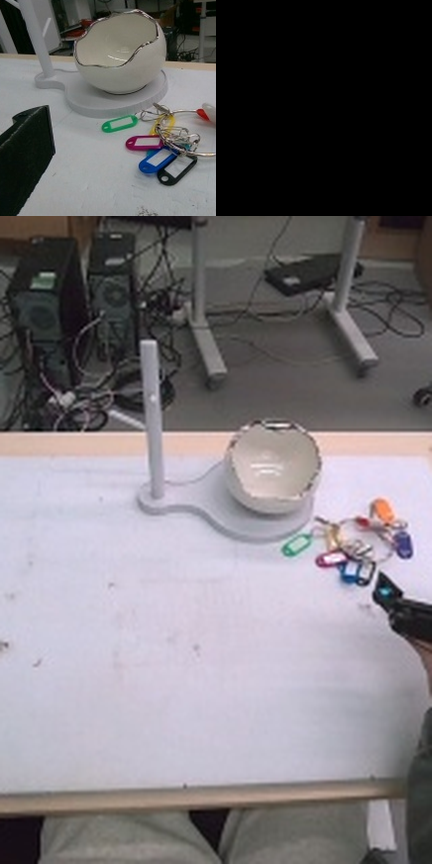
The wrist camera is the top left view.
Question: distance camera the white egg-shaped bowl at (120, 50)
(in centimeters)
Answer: The depth is 35.9 centimeters.

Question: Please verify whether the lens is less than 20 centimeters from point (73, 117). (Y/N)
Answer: N

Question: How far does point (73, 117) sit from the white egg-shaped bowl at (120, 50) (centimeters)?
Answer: Roughly 13.6 centimeters.

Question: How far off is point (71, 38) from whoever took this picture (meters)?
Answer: Maybe 2.743 meters.

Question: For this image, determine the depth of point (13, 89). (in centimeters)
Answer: Depth: 43.5 centimeters.

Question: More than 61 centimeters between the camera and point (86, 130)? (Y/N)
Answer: N

